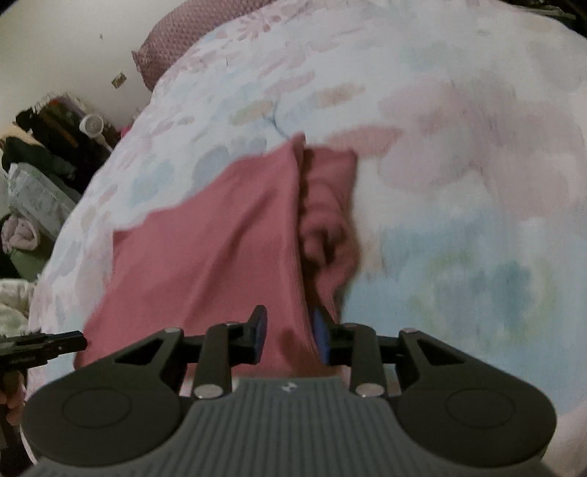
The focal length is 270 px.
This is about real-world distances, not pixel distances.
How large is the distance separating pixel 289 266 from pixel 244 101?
1.493ft

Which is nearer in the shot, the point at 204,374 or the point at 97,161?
the point at 204,374

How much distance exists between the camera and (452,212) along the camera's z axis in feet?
0.588

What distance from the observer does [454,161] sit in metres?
0.199

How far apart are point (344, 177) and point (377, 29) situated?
1.567 feet

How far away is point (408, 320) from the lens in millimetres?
154

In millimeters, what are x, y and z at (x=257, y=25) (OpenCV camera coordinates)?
(-173, -1163, 1079)

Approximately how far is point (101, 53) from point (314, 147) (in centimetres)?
270.8

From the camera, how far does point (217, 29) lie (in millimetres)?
1220

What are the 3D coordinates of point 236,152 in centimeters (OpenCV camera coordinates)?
(-8.1, -14.5, 38.9)

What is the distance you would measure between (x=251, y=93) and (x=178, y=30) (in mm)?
1581

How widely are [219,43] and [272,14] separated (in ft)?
1.116

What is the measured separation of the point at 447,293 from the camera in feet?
0.496

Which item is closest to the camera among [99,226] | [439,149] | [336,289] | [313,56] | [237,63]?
[336,289]

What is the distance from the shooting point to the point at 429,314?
0.150 meters

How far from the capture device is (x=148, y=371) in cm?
6.0

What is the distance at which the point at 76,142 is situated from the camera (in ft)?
5.640

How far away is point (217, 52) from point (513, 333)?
159.8 cm

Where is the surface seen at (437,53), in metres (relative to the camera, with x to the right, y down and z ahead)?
(0.216, -0.288, 0.288)

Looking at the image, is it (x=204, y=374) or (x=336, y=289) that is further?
(x=336, y=289)

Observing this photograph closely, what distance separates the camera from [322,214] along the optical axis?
0.210m

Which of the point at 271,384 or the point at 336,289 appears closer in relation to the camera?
the point at 271,384

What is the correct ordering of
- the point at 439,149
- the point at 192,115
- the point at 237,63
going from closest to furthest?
the point at 439,149, the point at 192,115, the point at 237,63
